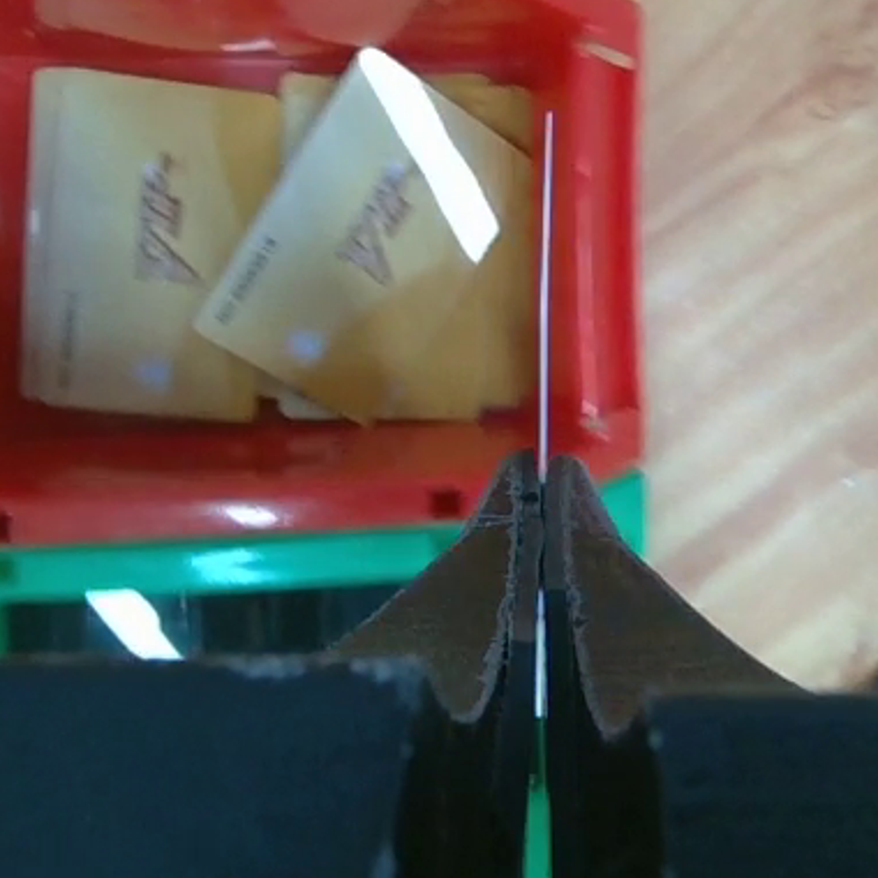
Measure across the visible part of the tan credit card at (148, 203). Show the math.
Actual size ≈ 8.6 cm
Opposite edges: (133, 413), (158, 81)
Size in pixels = √((158 − 133)² + (413 − 81)²) = 333 px
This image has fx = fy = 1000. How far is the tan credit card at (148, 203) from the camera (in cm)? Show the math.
Depth = focal length × actual size ÷ size in pixels = 1000 × 8.6 ÷ 333 = 25.8 cm
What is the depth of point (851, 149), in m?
0.30
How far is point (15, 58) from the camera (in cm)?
25.0
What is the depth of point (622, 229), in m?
0.25
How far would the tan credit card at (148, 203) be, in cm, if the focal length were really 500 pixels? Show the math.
Depth = focal length × actual size ÷ size in pixels = 500 × 8.6 ÷ 333 = 12.9 cm
